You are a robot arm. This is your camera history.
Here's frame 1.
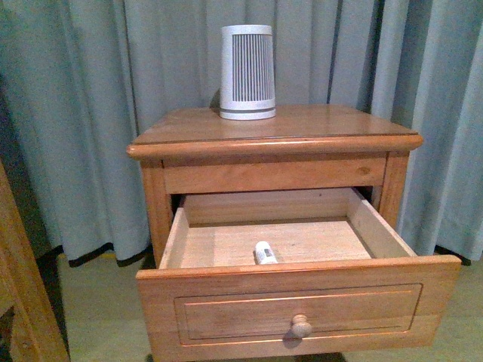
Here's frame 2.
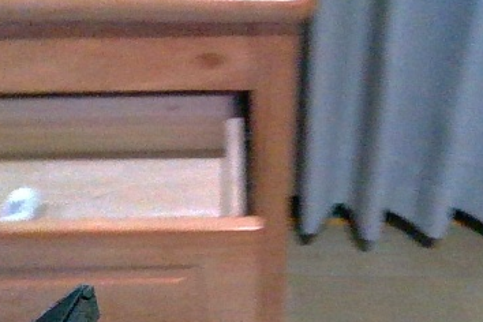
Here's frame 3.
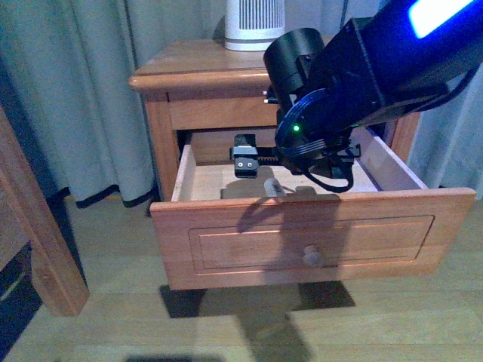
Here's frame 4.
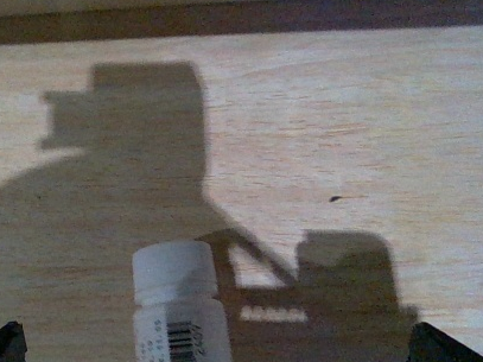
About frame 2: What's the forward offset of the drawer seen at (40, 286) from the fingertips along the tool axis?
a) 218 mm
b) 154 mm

a)

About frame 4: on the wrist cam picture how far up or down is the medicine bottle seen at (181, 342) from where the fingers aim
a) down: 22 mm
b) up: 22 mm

a)

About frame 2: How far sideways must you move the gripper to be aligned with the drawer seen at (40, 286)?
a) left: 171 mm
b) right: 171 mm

a)

